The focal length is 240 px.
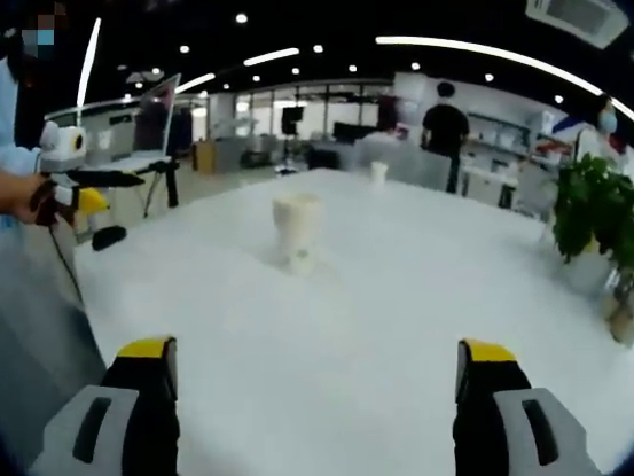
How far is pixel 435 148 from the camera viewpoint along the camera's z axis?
2.163 metres

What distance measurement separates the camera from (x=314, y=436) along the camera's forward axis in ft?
0.489

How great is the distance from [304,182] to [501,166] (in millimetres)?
4622

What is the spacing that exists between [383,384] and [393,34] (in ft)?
13.538

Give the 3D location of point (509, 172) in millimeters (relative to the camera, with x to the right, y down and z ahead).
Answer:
(3754, -1253, 3504)

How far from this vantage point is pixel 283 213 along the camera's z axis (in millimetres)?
331

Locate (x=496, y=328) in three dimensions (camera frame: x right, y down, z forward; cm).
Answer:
(25.1, 12.7, 25.3)

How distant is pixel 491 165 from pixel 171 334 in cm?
519.2

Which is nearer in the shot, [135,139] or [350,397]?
[350,397]

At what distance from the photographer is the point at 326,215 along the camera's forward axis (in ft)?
2.038

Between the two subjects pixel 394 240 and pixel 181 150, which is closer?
pixel 394 240

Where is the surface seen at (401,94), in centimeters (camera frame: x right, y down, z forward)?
(184.3, -308.7, 436.2)

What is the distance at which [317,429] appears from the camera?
6.11 inches

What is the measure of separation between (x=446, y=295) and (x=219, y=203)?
628 mm

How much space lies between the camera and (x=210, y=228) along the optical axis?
509 millimetres

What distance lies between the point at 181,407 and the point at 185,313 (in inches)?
5.38

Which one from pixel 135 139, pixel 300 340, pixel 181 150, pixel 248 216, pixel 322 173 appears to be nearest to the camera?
pixel 300 340

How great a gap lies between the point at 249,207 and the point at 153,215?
0.952 ft

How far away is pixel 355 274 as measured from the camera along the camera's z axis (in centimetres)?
37.8

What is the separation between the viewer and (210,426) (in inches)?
5.68

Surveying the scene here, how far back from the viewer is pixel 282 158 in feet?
18.684

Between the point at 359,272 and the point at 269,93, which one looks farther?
the point at 269,93

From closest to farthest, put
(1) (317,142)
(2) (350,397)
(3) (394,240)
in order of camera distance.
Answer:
1. (2) (350,397)
2. (3) (394,240)
3. (1) (317,142)
